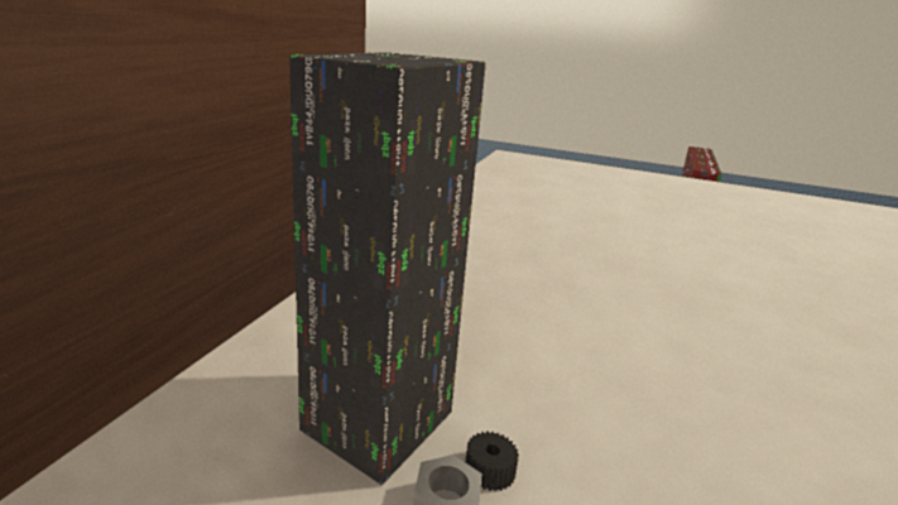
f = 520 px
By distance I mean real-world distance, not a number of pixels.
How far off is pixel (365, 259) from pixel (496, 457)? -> 0.137 m
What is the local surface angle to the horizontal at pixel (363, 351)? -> 90°
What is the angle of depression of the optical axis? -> 24°
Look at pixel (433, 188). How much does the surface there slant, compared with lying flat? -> 90°
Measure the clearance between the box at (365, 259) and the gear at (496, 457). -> 0.026 m
